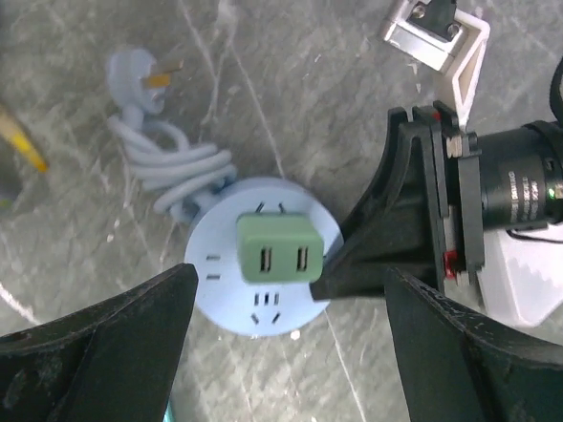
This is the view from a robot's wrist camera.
fingers to the plug near (279, 243) forward along the tool axis - 1.1 inches
the plug near (279, 243) L-R distance from jaws - 0.5 inches left
